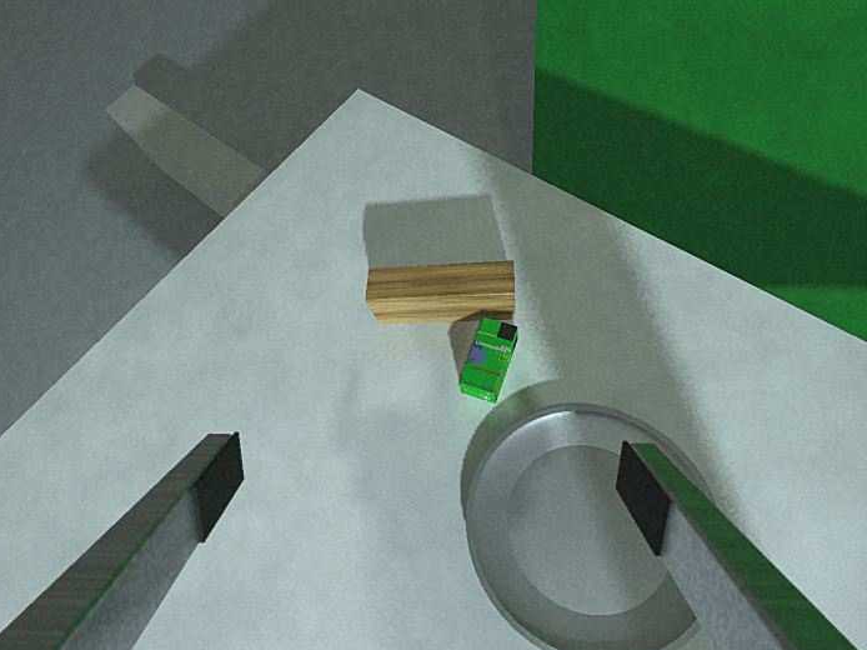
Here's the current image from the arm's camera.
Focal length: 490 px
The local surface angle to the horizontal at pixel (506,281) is 1°.
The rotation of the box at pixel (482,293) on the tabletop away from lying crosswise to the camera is 2°.
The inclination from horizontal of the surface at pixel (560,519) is 0°.
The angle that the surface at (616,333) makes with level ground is 0°.
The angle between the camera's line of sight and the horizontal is 64°.
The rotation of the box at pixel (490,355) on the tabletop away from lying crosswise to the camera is 69°.
